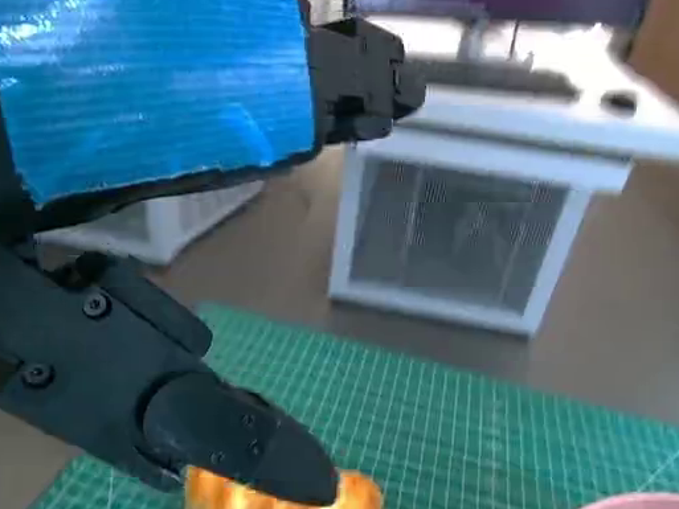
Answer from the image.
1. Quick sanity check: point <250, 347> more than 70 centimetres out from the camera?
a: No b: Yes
a
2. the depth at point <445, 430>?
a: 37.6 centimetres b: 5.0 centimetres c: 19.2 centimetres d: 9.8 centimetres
a
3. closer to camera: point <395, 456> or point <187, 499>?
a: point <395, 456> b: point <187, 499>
b
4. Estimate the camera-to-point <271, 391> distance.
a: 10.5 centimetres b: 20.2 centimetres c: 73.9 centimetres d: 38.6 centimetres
d
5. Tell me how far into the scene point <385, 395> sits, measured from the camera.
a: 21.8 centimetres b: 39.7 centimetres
b
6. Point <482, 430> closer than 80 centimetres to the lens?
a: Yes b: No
a
